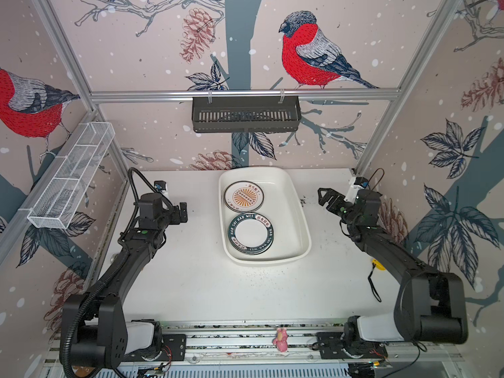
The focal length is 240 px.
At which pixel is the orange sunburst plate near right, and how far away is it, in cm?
(240, 196), 111.7 cm
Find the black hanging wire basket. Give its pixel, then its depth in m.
(229, 118), 1.073 m
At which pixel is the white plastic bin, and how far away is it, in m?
(292, 242), 0.967 m
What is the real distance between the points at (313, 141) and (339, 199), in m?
0.445
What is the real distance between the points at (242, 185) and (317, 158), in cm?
41.6
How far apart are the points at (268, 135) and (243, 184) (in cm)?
25.5
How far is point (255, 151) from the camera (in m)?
1.196
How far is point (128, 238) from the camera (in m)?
0.602
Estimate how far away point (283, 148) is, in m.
1.180
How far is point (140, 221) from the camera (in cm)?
66.0
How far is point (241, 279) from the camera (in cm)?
88.8
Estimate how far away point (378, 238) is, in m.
0.609
